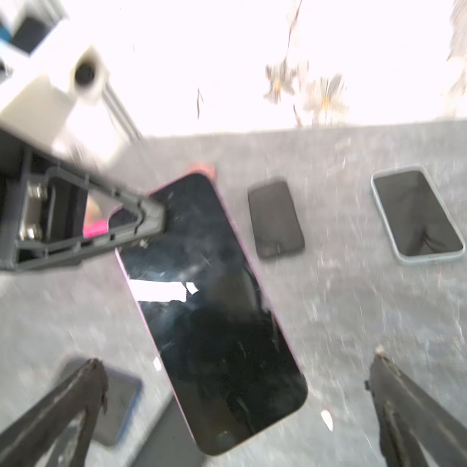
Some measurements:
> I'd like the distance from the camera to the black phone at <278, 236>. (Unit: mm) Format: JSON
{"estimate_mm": 412}
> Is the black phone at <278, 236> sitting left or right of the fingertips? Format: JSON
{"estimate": "right"}
